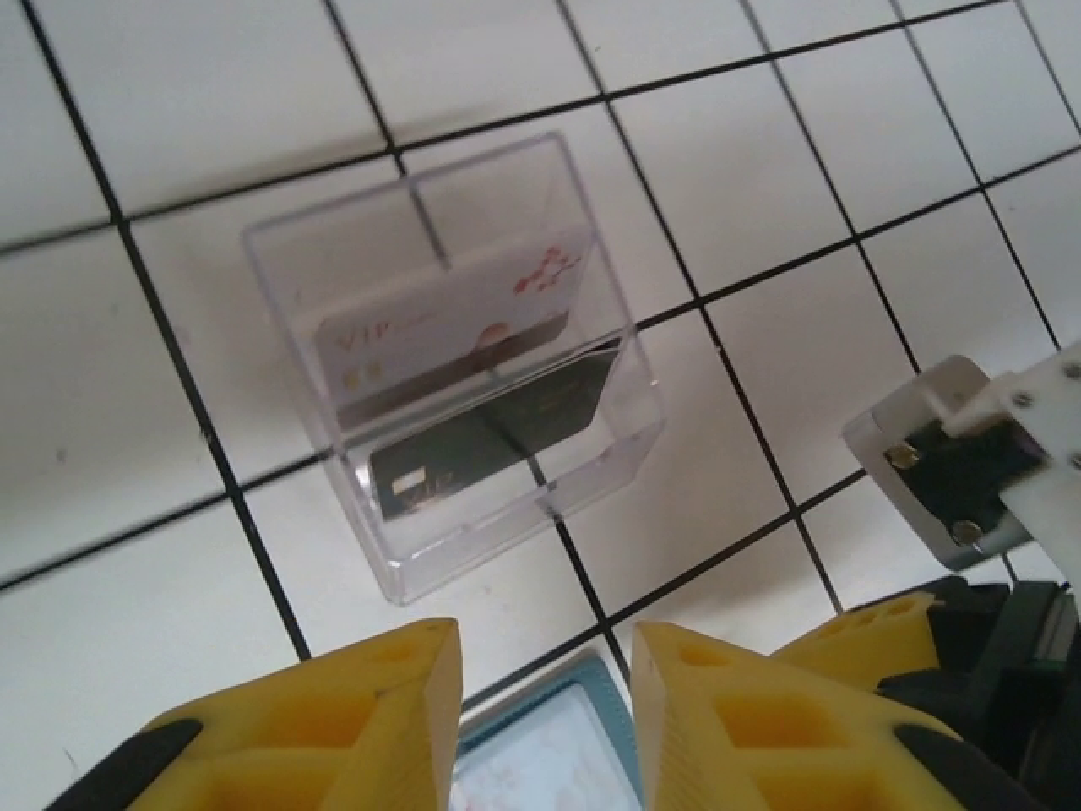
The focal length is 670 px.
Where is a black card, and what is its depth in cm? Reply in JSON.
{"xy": [509, 429], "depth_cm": 21.9}
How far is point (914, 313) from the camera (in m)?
0.330
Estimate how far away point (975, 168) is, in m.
0.363
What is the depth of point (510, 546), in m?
0.246
